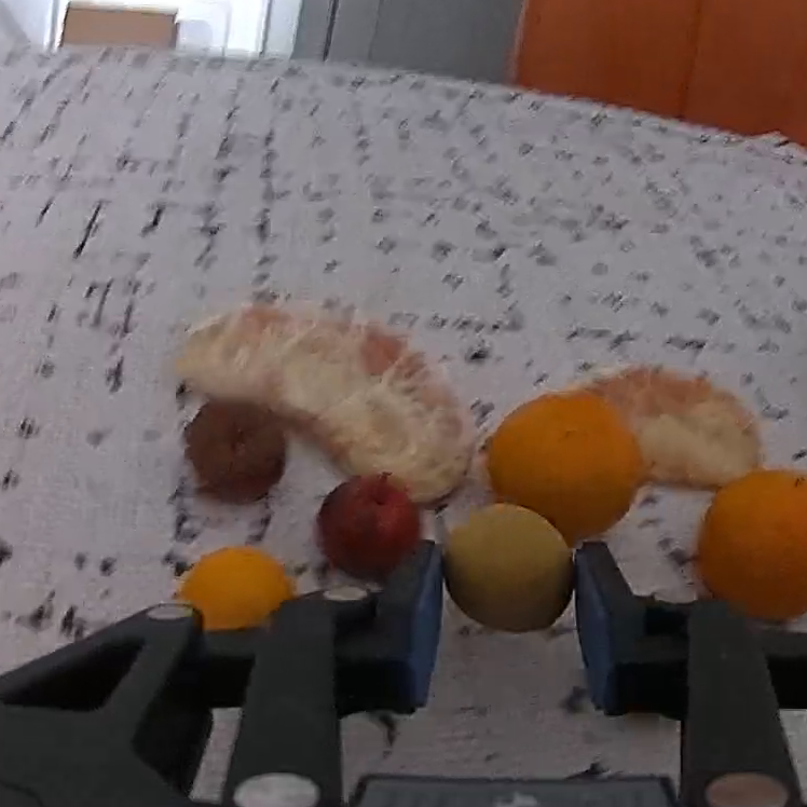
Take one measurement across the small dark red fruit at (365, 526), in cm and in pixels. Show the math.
Actual span ≈ 2.4 cm
Edges: (330, 562), (403, 489)
Span in the image = √((403 − 330)² + (562 − 489)²) = 103 px
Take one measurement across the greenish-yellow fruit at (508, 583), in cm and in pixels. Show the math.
Actual span ≈ 2.3 cm
Edges: (508, 504), (508, 631)
Span in the image = 631 − 504 = 127 px
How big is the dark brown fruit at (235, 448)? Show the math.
Actual span ≈ 2.4 cm
Edges: (235, 402), (235, 502)
Span in the image = 502 − 402 = 100 px
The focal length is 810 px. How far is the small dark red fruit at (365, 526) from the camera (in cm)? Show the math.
Depth = focal length × actual span ÷ span in the image = 810 × 2.4 ÷ 103 = 18.9 cm
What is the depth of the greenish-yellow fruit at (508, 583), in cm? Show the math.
Depth = focal length × actual span ÷ span in the image = 810 × 2.3 ÷ 127 = 14.7 cm
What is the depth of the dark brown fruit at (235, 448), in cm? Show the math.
Depth = focal length × actual span ÷ span in the image = 810 × 2.4 ÷ 100 = 19.4 cm
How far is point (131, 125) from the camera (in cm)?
33.4
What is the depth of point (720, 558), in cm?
19.4
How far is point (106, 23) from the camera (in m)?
1.352
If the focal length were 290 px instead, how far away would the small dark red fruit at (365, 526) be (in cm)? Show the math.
Depth = focal length × actual span ÷ span in the image = 290 × 2.4 ÷ 103 = 6.8 cm
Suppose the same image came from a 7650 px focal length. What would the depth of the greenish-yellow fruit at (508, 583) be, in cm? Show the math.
Depth = focal length × actual span ÷ span in the image = 7650 × 2.3 ÷ 127 = 138.5 cm
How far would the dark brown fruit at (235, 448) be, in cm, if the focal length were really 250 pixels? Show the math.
Depth = focal length × actual span ÷ span in the image = 250 × 2.4 ÷ 100 = 6.0 cm
